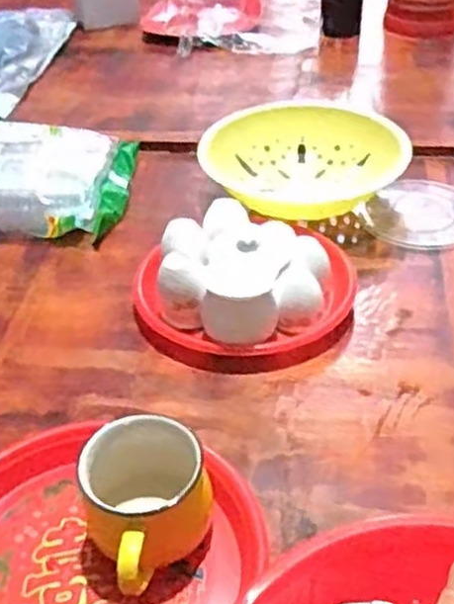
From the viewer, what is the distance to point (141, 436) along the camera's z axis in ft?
1.844

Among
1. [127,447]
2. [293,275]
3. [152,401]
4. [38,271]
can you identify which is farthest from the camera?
[38,271]

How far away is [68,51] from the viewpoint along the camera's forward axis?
1.348 metres

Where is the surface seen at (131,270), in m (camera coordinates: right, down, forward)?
(-0.107, -0.035, 0.836)

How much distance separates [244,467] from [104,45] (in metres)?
0.977

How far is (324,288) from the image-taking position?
2.547 ft

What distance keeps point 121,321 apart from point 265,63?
0.634 metres

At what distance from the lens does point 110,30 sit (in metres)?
1.413

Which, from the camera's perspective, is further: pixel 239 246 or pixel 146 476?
pixel 239 246

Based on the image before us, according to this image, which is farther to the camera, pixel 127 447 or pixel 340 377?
pixel 340 377

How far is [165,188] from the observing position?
0.976m

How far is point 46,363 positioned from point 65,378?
0.029 metres

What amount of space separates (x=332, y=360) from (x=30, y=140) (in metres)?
0.499

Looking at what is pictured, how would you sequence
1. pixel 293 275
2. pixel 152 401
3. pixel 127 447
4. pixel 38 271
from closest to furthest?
pixel 127 447
pixel 152 401
pixel 293 275
pixel 38 271

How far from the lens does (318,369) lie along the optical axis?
0.709 meters

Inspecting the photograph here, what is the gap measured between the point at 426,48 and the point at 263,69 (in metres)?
0.290

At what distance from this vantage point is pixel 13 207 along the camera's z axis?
879mm

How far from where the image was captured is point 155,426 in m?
0.565

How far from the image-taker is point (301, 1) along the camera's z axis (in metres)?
1.523

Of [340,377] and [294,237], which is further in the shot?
[294,237]

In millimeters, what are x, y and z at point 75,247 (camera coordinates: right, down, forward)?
(-178, -63, 878)

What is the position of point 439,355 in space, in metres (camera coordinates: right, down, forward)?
(0.203, 0.051, 0.710)

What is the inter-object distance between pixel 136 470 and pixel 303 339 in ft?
0.765
